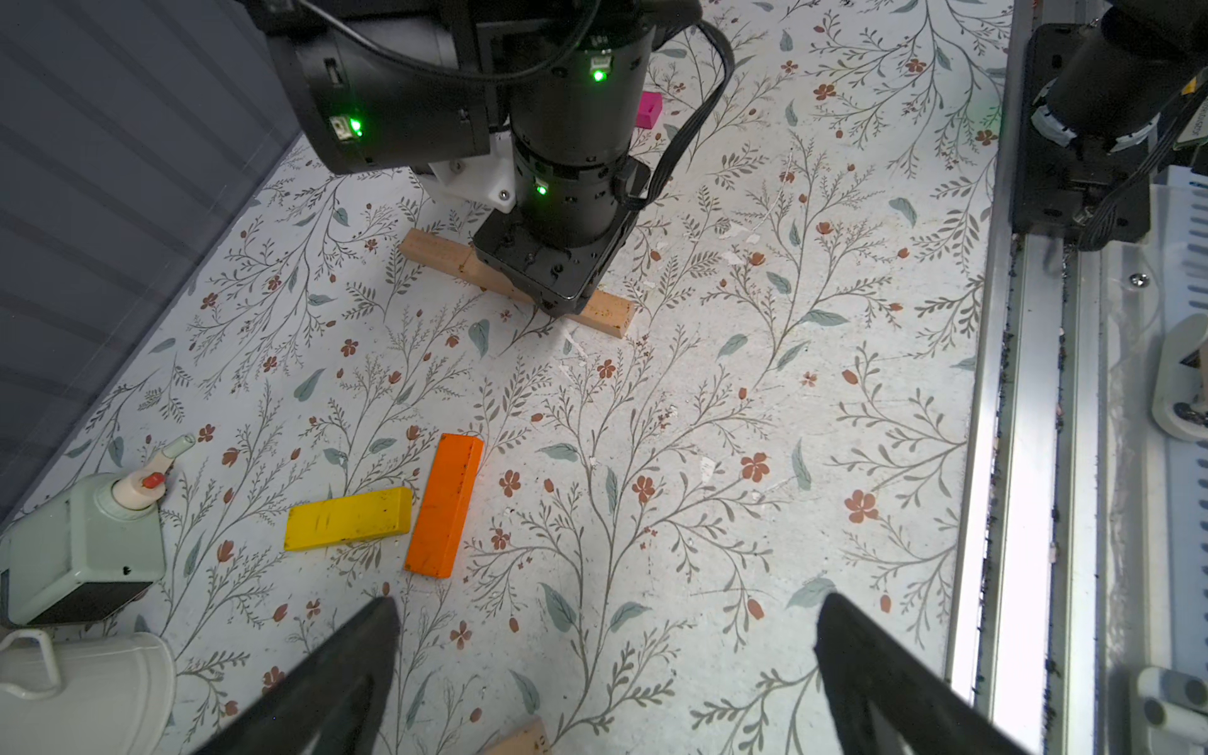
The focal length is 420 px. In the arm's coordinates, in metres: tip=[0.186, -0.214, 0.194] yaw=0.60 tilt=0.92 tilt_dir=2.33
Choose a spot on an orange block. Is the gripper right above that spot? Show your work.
Orange block: at (459, 452)
Going straight down, the gripper lands at: (666, 596)
Offset right in the picture ≈ -0.141 m
Offset up in the picture ≈ 0.087 m
Picture right, in the arm's axes = (cos(yaw), sin(yaw)) = (cos(0.60), sin(0.60)) = (0.825, 0.565)
Picture up, in the arm's axes = (-sin(yaw), cos(yaw)) = (-0.565, 0.825)
Move = offset right * picture right + offset up * picture up = -0.141 * (0.825, 0.565) + 0.087 * (-0.565, 0.825) = (-0.165, -0.008) m
New position = tip + move = (0.186, -0.214) + (-0.165, -0.008) = (0.021, -0.222) m
Length of the move = sqrt((-0.165)^2 + (-0.008)^2) = 0.165 m
Lined up (within 0.02 m)? 0.165 >= 0.02, so no
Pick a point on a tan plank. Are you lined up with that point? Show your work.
Tan plank: at (606, 316)
Going straight down, the gripper lands at: (666, 596)
Offset right in the picture ≈ -0.033 m
Offset up in the picture ≈ 0.179 m
Picture right, in the arm's axes = (cos(yaw), sin(yaw)) = (cos(0.60), sin(0.60)) = (0.825, 0.565)
Picture up, in the arm's axes = (-sin(yaw), cos(yaw)) = (-0.565, 0.825)
Move = offset right * picture right + offset up * picture up = -0.033 * (0.825, 0.565) + 0.179 * (-0.565, 0.825) = (-0.128, 0.129) m
New position = tip + move = (0.186, -0.214) + (-0.128, 0.129) = (0.058, -0.085) m
Length of the move = sqrt((-0.128)^2 + 0.129^2) = 0.182 m
Lined up (within 0.02 m)? 0.182 >= 0.02, so no
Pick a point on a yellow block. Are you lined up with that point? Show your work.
Yellow block: at (371, 514)
Going straight down, the gripper lands at: (666, 596)
Offset right in the picture ≈ -0.202 m
Offset up in the picture ≈ 0.047 m
Picture right, in the arm's axes = (cos(yaw), sin(yaw)) = (cos(0.60), sin(0.60)) = (0.825, 0.565)
Picture up, in the arm's axes = (-sin(yaw), cos(yaw)) = (-0.565, 0.825)
Move = offset right * picture right + offset up * picture up = -0.202 * (0.825, 0.565) + 0.047 * (-0.565, 0.825) = (-0.193, -0.075) m
New position = tip + move = (0.186, -0.214) + (-0.193, -0.075) = (-0.007, -0.289) m
Length of the move = sqrt((-0.193)^2 + (-0.075)^2) = 0.207 m
Lined up (within 0.02 m)? 0.207 >= 0.02, so no
